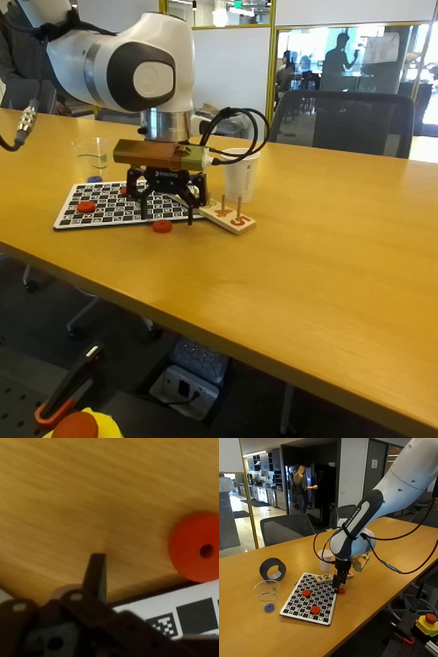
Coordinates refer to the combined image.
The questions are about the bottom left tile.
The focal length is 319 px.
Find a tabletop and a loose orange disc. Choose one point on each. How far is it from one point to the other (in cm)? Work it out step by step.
Tabletop: at (27, 449), depth ≈ 14.5 cm
Loose orange disc: at (196, 536), depth ≈ 15.5 cm
Gap across the image ≈ 8.9 cm
Depth gap = 15.5 - 14.5 = 1.0 cm
Distance = sqrt(gap across the image^2 + depth gap^2) = sqrt(8.9^2 + 1.0^2) = 9.0 cm
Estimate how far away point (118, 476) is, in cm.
15.2
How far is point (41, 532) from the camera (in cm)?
15.8
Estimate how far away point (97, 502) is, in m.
0.155
